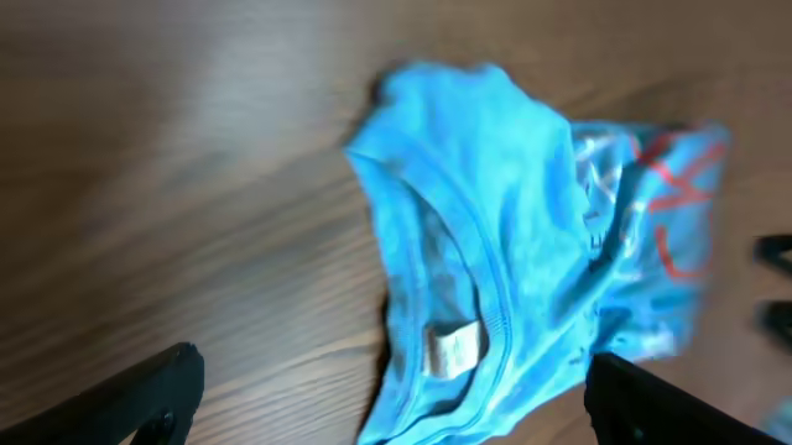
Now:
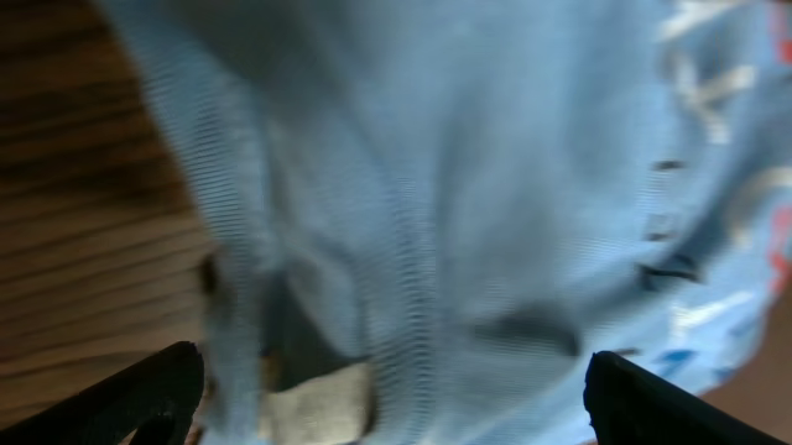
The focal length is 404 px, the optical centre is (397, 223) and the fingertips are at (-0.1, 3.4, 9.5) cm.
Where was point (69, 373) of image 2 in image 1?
[323, 362]
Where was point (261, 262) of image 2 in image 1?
[420, 282]
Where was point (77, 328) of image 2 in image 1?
[331, 333]
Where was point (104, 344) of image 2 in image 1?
[339, 343]
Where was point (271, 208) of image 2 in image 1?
[424, 253]
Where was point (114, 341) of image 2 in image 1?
[344, 341]
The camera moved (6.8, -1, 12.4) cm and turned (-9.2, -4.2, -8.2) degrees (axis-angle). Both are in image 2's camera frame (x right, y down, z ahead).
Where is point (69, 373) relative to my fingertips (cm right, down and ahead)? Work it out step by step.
Match in image 1: (323, 362)
Lens distortion: small
Without the rotation = (323, 362) rotated by (9.2, 4.2, 8.2) degrees = (342, 283)
Shift in x = 342 - 69 = 273 px
Pixels from centre = 342 - 397 = -55 px
Depth = (focal length * move right - pixels from centre * move ahead) / shift = (404 * 6.8 - (-55) * 12.4) / 273 = (2747.2 - (-682)) / 273 = 3429.2 / 273 = 12.6 cm
Right of the camera: about -10.4 cm
Down from the camera: about 4.8 cm
Offset = (right, down, depth) - fingertips = (-10.4, 4.8, 12.6) - (-0.1, 3.4, 9.5) = (-10.3, 1.4, 3.1) cm
Is that point where the fingertips would close? no
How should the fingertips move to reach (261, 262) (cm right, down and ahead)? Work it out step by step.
Match in image 1: (420, 282)
Lens distortion: small
Without the rotation = (420, 282) rotated by (9.2, 4.2, 8.2) degrees = (445, 222)
Shift in x = 445 - 261 = 184 px
Pixels from centre = 445 - 397 = 48 px
Depth = (focal length * move right - pixels from centre * move ahead) / shift = (404 * 6.8 - 48 * 12.4) / 184 = (2747.2 - 595.2) / 184 = 2152 / 184 = 11.7 cm
Right of the camera = (x - centre x) * depth / focal length = (261 - 397) * 11.7 / 404 = -3.9 cm
Down from the camera = (y - centre y) * depth / focal length = (262 - 223) * 11.7 / 404 = 1.1 cm
Offset = (right, down, depth) - fingertips = (-3.9, 1.1, 11.7) - (-0.1, 3.4, 9.5) = (-3.8, -2.3, 2.2) cm
Is that point where the fingertips would close? no
